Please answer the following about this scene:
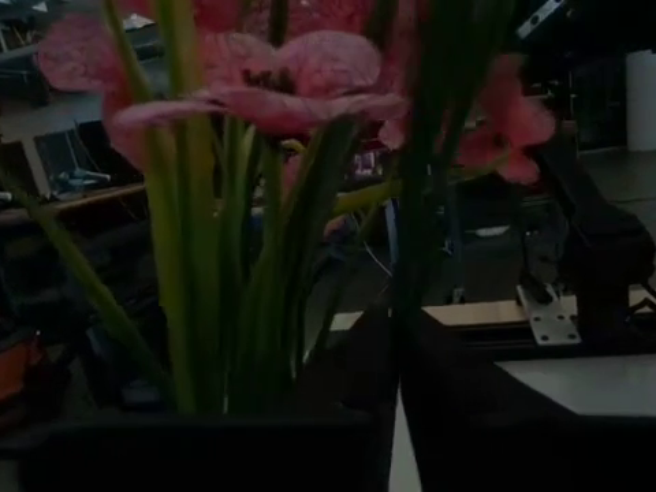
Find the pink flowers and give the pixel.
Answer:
(417, 294)

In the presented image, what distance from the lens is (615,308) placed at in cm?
49.1

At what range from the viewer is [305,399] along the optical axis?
61mm

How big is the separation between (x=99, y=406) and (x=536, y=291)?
7.680 feet

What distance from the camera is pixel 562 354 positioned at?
0.51 metres

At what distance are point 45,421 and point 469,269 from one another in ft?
8.49

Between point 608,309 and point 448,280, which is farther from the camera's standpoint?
point 448,280

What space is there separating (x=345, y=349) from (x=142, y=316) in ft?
7.37

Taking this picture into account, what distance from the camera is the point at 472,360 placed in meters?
0.07

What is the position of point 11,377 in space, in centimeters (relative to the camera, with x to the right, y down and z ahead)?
(-151.6, 63.5, 220.9)

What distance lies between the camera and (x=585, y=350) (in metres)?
0.50

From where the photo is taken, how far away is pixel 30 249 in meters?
3.18

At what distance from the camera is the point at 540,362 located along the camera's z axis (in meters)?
0.51

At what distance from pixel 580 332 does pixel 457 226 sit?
2279 mm

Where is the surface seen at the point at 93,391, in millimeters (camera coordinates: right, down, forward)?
(-1176, 734, 2290)

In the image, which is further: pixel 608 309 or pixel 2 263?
pixel 2 263

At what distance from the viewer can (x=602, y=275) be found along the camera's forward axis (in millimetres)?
472

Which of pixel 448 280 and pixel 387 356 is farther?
pixel 448 280
